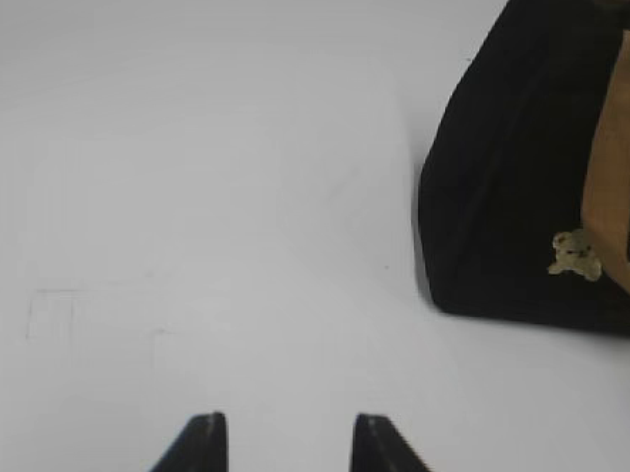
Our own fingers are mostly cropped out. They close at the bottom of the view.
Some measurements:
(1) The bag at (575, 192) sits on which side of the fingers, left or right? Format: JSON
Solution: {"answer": "right"}
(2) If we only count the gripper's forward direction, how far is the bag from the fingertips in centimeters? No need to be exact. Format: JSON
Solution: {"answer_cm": 25}
